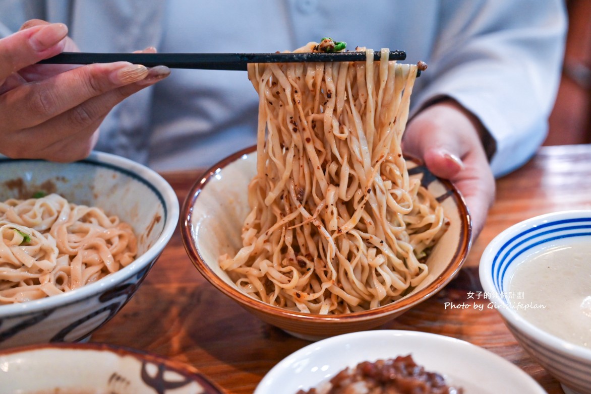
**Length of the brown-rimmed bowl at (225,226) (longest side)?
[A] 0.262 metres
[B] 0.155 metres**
B

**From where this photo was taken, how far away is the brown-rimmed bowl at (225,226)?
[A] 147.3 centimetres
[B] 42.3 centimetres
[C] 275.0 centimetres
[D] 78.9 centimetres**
B

